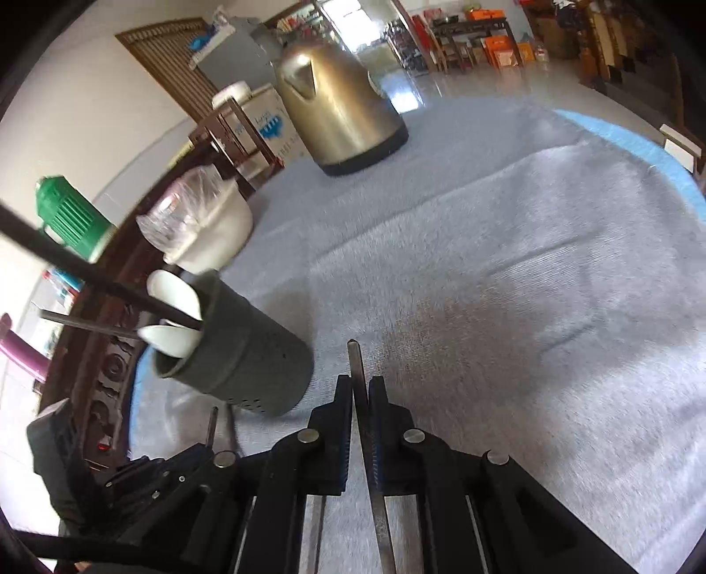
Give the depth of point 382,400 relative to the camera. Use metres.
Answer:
0.103 metres
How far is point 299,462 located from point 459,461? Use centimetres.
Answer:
4.8 centimetres
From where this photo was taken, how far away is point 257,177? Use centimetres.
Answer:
128.2 centimetres
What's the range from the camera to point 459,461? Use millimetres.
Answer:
69 millimetres
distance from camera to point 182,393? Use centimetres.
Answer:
29.9 centimetres
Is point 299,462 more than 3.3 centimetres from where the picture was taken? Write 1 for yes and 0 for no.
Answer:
1
